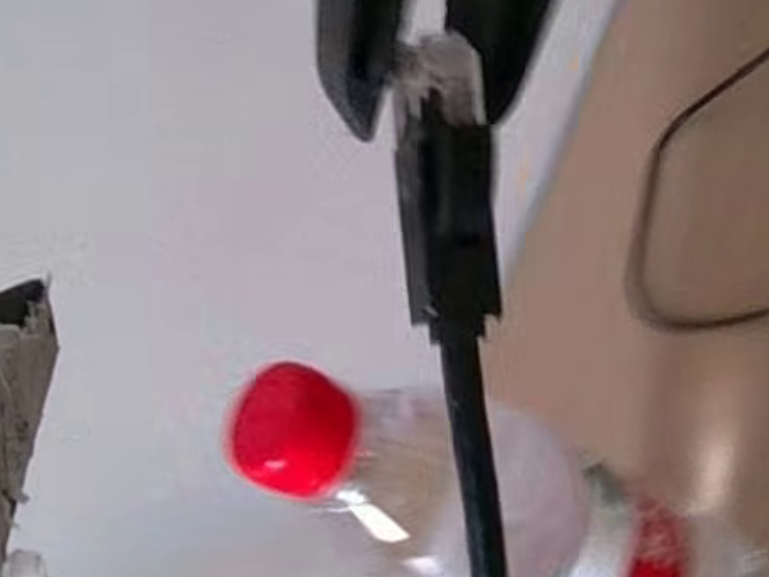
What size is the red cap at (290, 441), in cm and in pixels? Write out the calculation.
Physical size ≈ 3.2 cm
Endpoints: (274, 491), (315, 368)
Size in the image = √((315 − 274)² + (491 − 368)²) = 130 px
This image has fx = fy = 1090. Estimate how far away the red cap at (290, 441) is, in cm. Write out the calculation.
Distance = focal length × physical size / size in the image = 1090 × 3.2 / 130 = 26.8 cm
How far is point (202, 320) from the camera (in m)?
0.459
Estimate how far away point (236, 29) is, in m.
0.448
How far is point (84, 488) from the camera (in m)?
0.438
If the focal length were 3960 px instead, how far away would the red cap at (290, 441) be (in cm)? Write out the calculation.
Distance = focal length × physical size / size in the image = 3960 × 3.2 / 130 = 97.5 cm
